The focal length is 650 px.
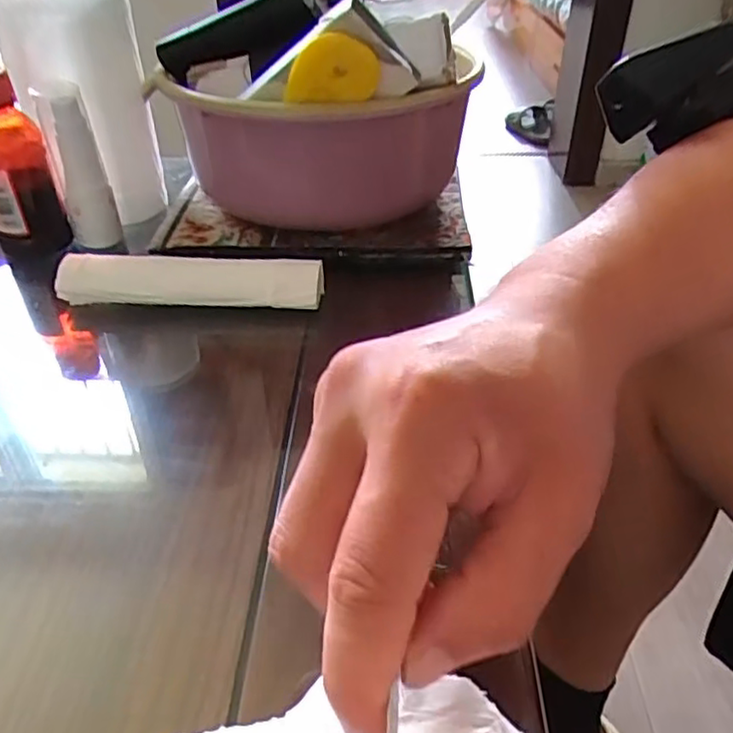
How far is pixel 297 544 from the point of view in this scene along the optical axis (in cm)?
17.7

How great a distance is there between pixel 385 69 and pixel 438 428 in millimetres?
252

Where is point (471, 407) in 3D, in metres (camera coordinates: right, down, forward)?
(0.026, 0.010, 0.162)

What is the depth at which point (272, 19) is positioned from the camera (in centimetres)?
41.0

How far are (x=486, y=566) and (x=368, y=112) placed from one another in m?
0.266

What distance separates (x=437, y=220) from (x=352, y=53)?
12.8cm

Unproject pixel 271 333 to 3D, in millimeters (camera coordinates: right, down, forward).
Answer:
(-54, -19, 372)

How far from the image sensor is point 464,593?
16.6 centimetres

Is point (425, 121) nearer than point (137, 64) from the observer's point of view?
Yes

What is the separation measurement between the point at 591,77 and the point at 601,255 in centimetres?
166.1

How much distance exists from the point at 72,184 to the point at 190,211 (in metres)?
0.075

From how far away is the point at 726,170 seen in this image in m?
0.260

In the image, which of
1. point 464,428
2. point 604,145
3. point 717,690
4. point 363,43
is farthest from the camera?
point 604,145

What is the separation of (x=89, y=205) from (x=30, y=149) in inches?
1.86

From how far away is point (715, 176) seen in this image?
10.17 inches

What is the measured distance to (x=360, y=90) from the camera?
0.351 metres

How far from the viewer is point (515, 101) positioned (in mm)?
2434

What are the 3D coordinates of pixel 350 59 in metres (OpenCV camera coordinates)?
(-0.008, -0.157, 0.334)

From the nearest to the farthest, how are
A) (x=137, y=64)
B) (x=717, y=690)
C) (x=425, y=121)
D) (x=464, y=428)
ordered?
(x=464, y=428)
(x=425, y=121)
(x=137, y=64)
(x=717, y=690)

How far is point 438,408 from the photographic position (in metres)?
0.160

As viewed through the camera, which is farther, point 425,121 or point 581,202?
point 581,202

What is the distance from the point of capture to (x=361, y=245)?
1.331 feet

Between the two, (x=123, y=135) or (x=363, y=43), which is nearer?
(x=363, y=43)
